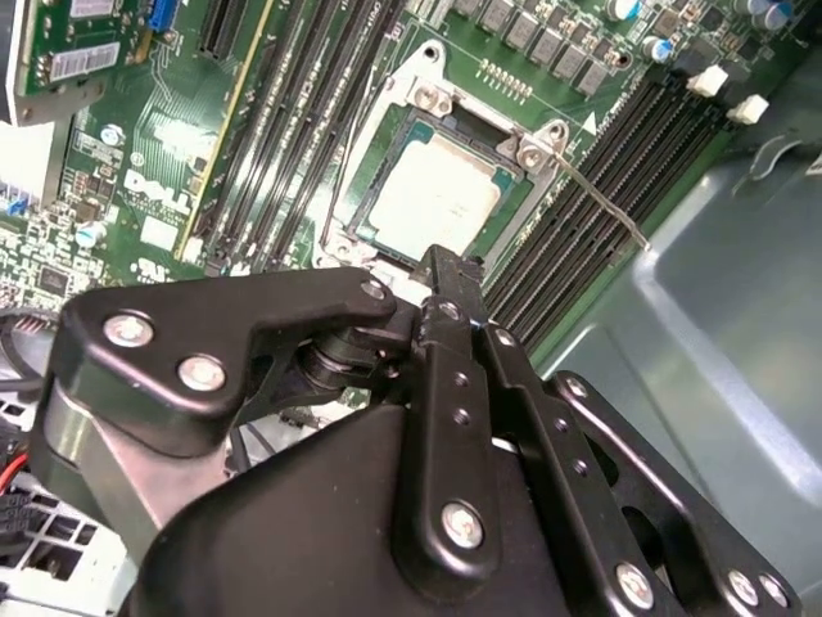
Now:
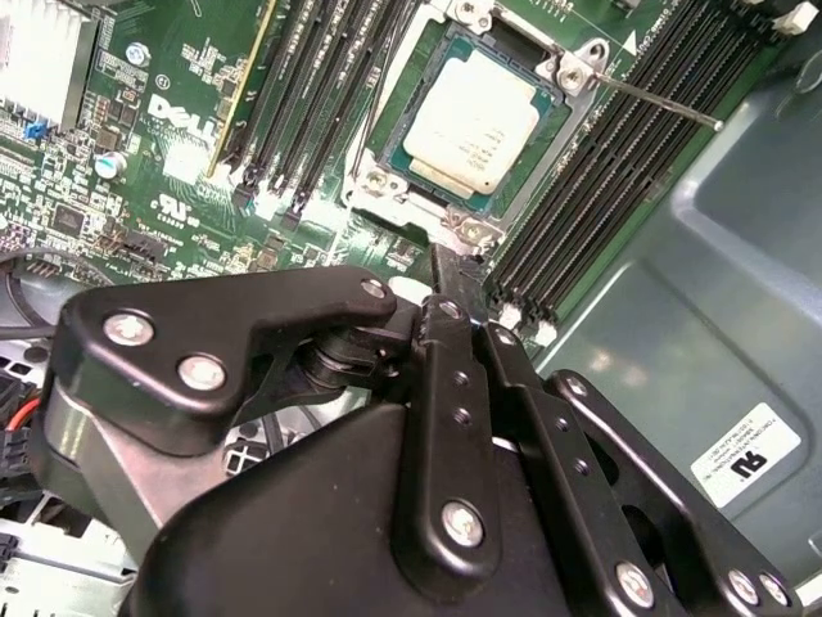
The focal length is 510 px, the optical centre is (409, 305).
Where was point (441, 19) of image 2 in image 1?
[402, 104]
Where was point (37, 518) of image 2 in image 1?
[27, 563]
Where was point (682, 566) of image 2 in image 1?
on the gripper
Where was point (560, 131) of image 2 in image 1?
[523, 204]
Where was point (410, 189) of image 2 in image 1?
[377, 257]
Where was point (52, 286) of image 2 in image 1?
[41, 336]
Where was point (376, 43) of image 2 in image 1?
[341, 124]
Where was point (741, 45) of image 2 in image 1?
[698, 129]
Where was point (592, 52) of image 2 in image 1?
[553, 131]
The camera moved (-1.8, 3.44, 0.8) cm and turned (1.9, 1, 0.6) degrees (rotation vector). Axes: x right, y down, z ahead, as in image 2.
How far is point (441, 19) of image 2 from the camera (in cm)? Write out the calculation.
In image 1: (402, 104)
Lens distortion: small
Corrected for the turn = (402, 104) rotated by (-1.9, -1, -0.6) degrees = (391, 123)
Shift in y = 123 − 19 = 104 px
Pixels from centre = 123 − 305 = -182 px
Depth = (focal length × move down − pixels from centre × move ahead) / shift = (510 × 3.44 − (-182) × 0.8) / 104 = (1754.4 − (-145.6)) / 104 = 1900 / 104 = 18.3 cm
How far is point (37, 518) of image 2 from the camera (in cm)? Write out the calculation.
In image 1: (27, 563)
Lens distortion: small
Corrected for the turn = (27, 563) rotated by (-1.9, -1, -0.6) degrees = (9, 592)
Shift in y = 592 − 518 = 74 px
Pixels from centre = 592 − 305 = 287 px
Depth = (focal length × move down − pixels from centre × move ahead) / shift = (510 × 3.44 − 287 × 0.8) / 74 = (1754.4 − 229.6) / 74 = 1524.8 / 74 = 20.6 cm
